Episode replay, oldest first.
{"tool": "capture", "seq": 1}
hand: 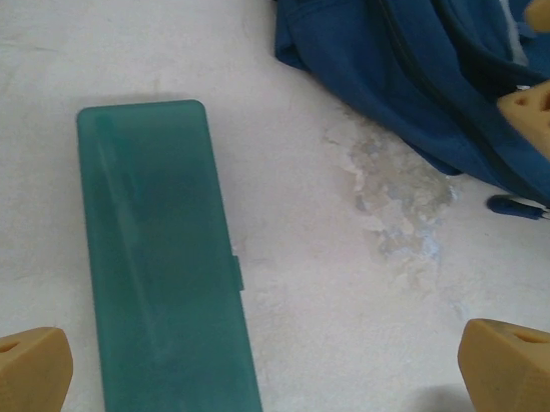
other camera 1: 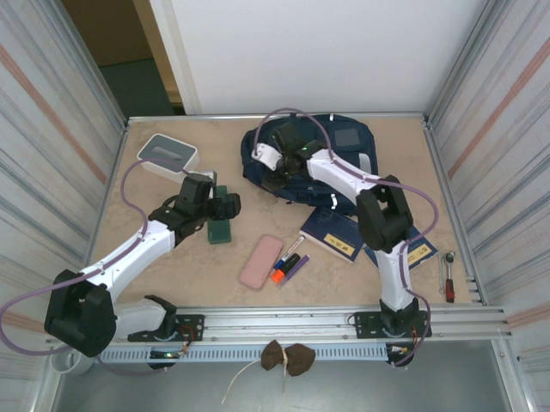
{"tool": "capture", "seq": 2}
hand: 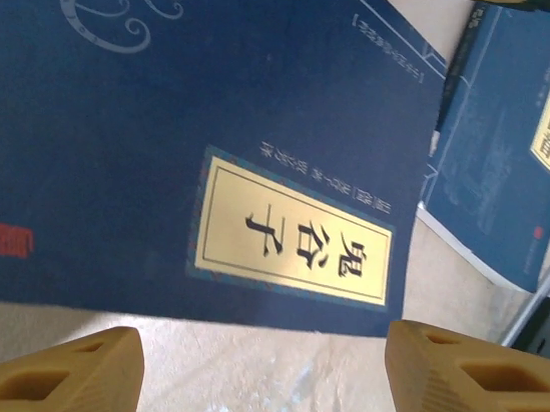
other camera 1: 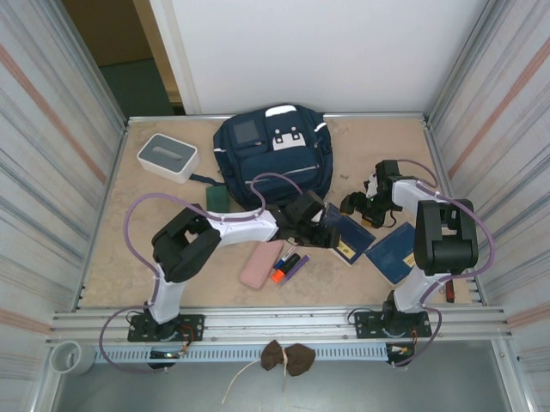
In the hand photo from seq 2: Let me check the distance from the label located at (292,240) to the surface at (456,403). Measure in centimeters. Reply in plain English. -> 6.9 cm
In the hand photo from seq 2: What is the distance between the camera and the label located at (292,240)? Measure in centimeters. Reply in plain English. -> I'd estimate 12.5 cm.
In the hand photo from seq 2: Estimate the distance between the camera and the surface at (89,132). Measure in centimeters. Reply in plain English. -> Approximately 8.4 cm.
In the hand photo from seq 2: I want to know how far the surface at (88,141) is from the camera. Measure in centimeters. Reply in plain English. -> It's about 8.4 cm away.
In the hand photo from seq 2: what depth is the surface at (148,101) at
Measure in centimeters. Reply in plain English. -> Maybe 9.3 cm.
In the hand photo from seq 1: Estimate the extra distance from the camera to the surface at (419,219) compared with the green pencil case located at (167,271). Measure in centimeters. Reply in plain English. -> Depth difference is 7.1 cm.
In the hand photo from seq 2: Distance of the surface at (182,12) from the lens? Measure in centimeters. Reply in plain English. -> Maybe 9.9 cm.
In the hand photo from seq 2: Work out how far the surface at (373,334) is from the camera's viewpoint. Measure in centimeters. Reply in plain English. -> The camera is 15.3 cm from the surface at (373,334).
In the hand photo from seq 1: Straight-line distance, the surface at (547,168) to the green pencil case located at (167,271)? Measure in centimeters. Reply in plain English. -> Close to 21.1 cm.
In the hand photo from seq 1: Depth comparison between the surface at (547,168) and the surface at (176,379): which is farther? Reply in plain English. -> The surface at (547,168).
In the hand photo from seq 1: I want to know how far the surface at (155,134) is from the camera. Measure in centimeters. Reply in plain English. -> The surface at (155,134) sits about 20.4 cm away.
